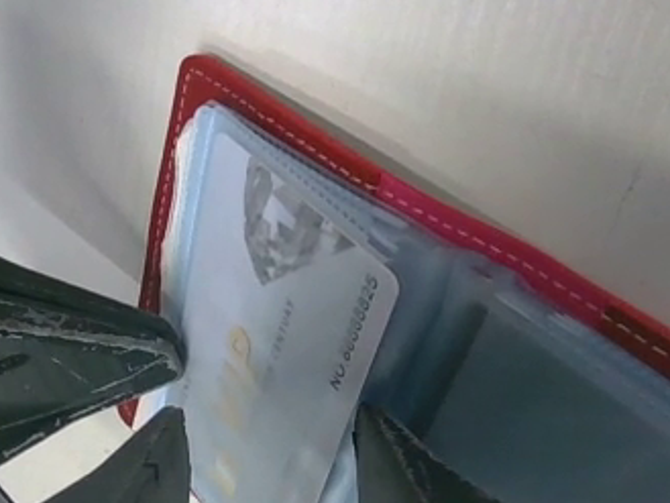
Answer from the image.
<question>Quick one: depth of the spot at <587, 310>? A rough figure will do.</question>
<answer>About 12 centimeters</answer>
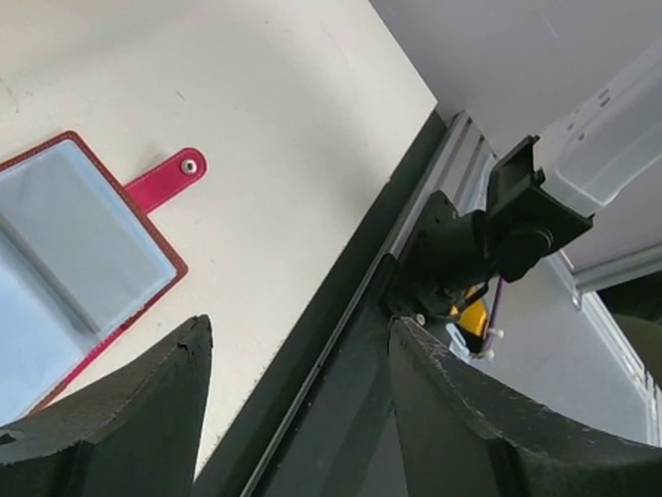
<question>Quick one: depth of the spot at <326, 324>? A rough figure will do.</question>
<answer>About 42 centimeters</answer>
